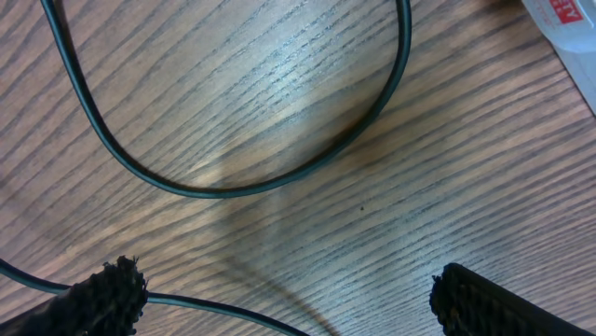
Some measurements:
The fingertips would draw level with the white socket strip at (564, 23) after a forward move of 25mm.
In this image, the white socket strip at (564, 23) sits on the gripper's right.
